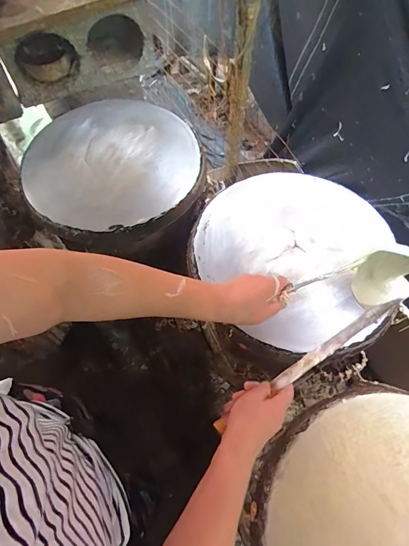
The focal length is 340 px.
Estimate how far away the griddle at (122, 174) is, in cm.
73.2
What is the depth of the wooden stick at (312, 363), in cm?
51.3
